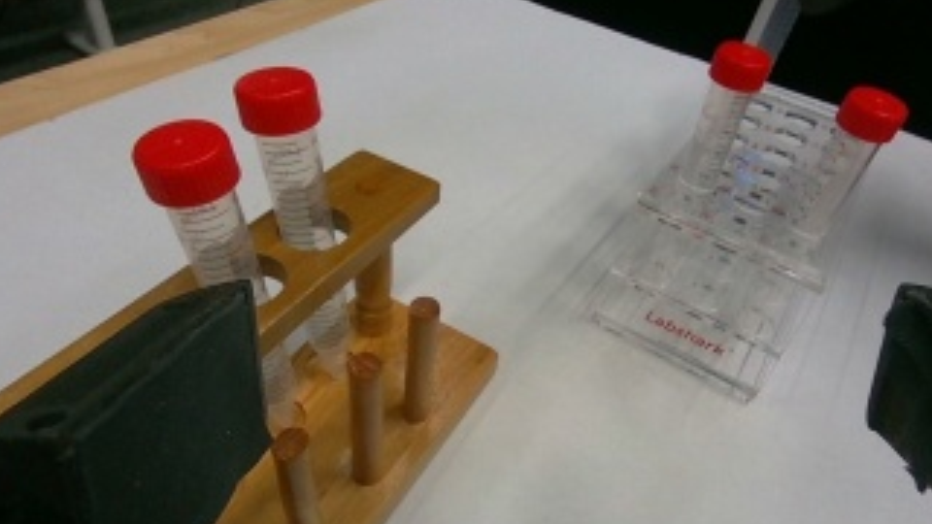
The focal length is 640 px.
the wide red screw cap seen at <872, 114>, width
Answer in a sentence.
My estimate is 0.8 inches.
Looking at this photo, what's the depth of the wide red screw cap seen at <872, 114>? Answer in a sentence.
It's roughly 8.5 inches from the lens.
